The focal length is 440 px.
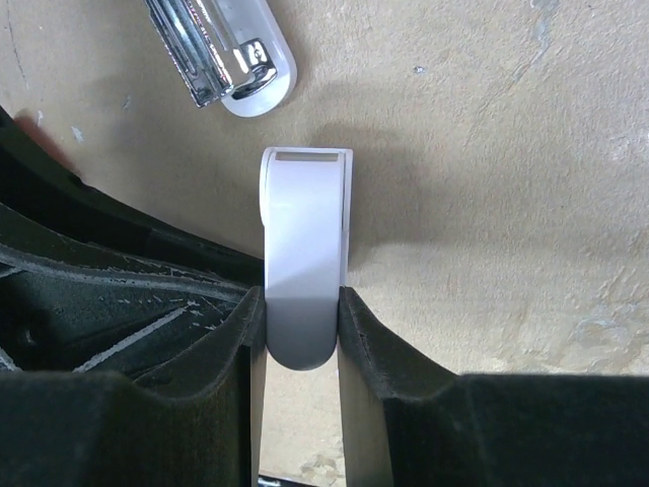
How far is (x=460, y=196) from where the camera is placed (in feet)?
0.493

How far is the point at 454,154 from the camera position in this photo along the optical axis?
0.144 meters

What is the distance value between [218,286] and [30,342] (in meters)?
0.058

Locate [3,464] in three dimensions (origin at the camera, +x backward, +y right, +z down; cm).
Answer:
(-2.9, -2.2, 1.5)

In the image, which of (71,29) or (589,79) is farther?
(71,29)

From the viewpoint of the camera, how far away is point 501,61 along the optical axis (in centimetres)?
12.8

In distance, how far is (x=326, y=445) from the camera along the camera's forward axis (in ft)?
0.800

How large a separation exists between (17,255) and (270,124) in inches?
3.59

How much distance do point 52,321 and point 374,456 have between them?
0.113 m

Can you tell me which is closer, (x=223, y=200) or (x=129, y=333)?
(x=129, y=333)

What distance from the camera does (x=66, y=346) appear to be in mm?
135

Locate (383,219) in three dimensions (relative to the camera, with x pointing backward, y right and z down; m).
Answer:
(-0.164, 0.022, -0.009)

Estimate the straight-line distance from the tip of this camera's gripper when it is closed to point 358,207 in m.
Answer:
0.040

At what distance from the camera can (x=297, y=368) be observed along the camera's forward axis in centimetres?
13.6

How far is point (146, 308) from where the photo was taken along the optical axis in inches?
5.49

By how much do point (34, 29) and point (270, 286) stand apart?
0.152 metres

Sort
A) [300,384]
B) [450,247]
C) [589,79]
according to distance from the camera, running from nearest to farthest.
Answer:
[589,79] → [450,247] → [300,384]

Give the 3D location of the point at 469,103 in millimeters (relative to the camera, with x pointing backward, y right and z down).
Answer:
(-136, 44, -42)

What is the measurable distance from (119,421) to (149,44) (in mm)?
161

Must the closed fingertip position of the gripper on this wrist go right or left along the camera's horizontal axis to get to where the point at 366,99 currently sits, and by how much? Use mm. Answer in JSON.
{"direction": "right", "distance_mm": 21}

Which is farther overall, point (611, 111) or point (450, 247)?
point (450, 247)

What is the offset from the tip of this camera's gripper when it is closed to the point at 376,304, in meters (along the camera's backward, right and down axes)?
(-0.035, 0.029, 0.008)

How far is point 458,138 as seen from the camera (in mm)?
142

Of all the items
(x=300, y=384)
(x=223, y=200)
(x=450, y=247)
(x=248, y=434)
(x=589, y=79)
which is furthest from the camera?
(x=300, y=384)

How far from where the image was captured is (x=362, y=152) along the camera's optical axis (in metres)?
0.154

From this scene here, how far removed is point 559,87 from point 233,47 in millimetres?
94

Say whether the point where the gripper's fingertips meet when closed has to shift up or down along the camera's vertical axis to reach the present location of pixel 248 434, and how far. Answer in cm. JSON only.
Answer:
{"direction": "down", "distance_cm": 2.1}
